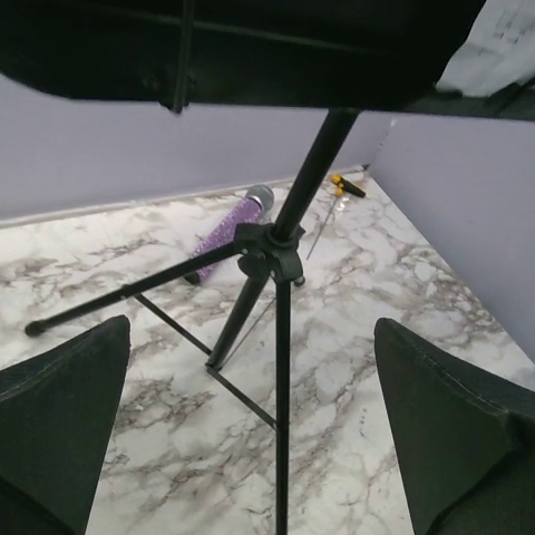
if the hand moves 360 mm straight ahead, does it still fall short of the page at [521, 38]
No
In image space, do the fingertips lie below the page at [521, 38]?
Yes.
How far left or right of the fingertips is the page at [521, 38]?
About 5.3 in to the right, I think.
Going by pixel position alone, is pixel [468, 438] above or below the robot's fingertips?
Pixel [468, 438] appears below the robot's fingertips in the 2D image.
